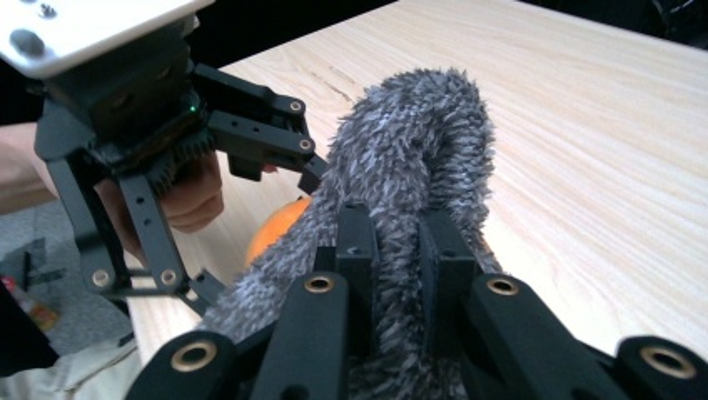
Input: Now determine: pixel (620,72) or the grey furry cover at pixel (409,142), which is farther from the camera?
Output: pixel (620,72)
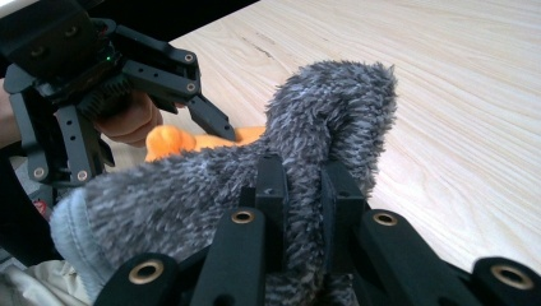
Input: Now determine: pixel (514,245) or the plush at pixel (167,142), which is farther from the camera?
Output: pixel (514,245)
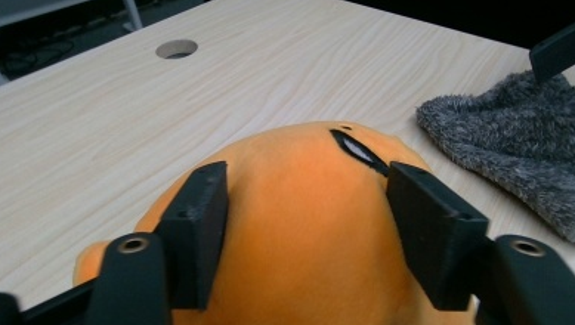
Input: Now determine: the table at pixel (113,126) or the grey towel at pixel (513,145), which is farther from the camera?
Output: the table
